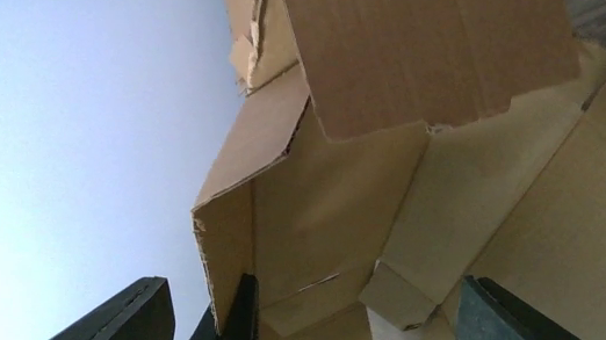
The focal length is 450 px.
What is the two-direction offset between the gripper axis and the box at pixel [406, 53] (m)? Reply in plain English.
The gripper should go 0.022 meters right and 0.044 meters up.

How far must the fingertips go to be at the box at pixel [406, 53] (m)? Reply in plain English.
Distance from the fingertips to the box at pixel [406, 53]: 0.062 meters.

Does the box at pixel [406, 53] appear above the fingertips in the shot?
Yes.

